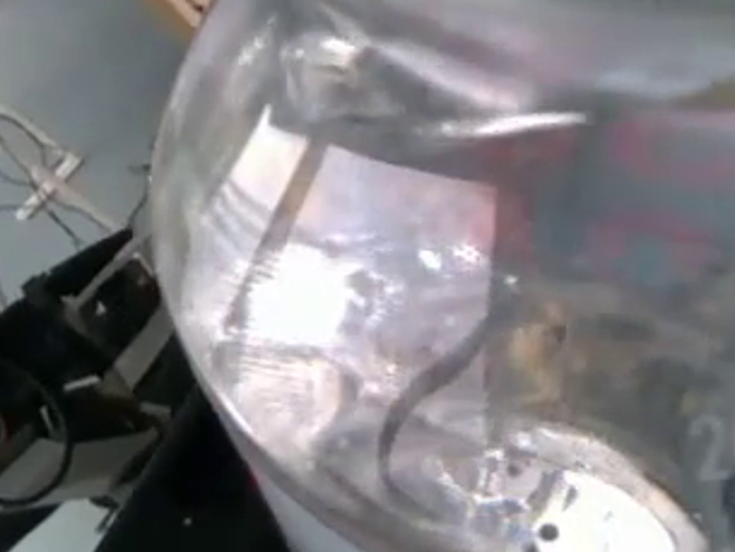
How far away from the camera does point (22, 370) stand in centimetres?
65.1

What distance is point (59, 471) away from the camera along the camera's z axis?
25.40 inches

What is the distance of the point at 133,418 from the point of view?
68.5 cm

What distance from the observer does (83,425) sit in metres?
0.66
